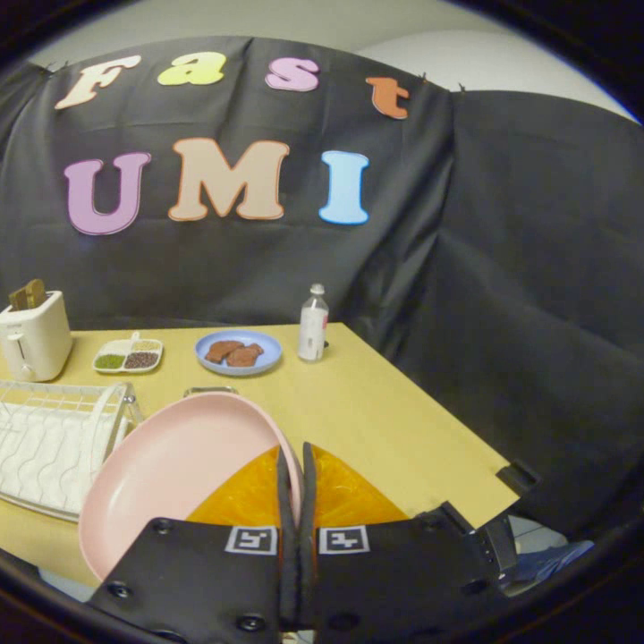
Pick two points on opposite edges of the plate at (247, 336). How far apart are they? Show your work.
Real size: about 20.8 cm
Edges: (196, 353), (281, 353)
Apparent size = 281 - 196 = 85 px
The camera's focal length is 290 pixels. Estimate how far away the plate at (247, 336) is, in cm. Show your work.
Depth = focal length * real size / apparent size = 290 * 20.8 / 85 = 71.0 cm
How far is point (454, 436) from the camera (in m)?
0.46
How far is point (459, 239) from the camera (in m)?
0.95
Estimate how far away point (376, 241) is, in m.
0.96
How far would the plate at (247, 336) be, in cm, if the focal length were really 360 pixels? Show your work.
Depth = focal length * real size / apparent size = 360 * 20.8 / 85 = 88.1 cm
